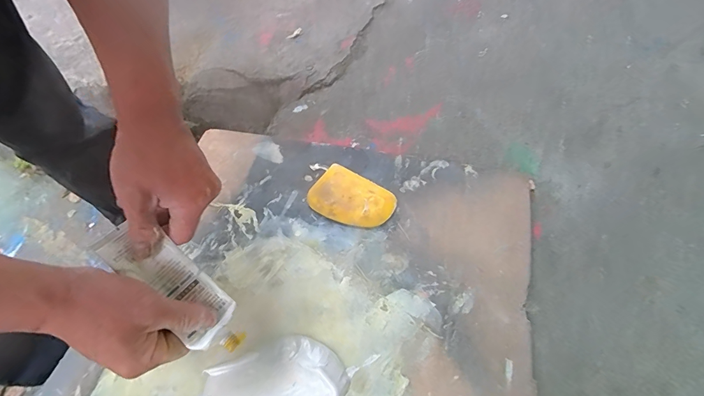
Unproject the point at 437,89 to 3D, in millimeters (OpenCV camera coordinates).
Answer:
(129, -163, 568)

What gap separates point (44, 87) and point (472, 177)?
56.5 centimetres

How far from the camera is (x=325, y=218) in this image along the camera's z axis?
0.447m

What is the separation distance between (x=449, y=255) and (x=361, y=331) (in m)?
0.125

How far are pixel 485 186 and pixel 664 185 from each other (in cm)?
20.9

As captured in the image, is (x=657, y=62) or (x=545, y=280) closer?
(x=545, y=280)

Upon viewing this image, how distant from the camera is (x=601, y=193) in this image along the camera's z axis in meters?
0.450

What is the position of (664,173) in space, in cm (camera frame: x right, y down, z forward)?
(37.6, -3.0, 45.6)

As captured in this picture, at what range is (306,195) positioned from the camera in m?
0.468

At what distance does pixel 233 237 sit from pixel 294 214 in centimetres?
7.7

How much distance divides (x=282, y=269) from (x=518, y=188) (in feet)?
0.963

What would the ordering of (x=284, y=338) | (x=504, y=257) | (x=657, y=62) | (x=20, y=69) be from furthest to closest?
(x=657, y=62)
(x=20, y=69)
(x=504, y=257)
(x=284, y=338)

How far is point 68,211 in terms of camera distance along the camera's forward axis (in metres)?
0.932

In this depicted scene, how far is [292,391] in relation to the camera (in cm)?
34.1

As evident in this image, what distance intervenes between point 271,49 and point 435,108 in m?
0.309

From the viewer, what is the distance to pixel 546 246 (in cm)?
42.2

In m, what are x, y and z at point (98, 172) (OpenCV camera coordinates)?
(-0.433, -0.043, 0.646)

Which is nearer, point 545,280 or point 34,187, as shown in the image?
point 545,280

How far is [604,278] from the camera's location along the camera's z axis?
397 mm

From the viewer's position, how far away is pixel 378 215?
44.0cm

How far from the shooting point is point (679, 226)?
0.422 m

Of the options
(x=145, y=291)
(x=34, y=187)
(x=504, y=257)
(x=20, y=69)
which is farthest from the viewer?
(x=34, y=187)

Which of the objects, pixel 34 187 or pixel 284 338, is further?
pixel 34 187
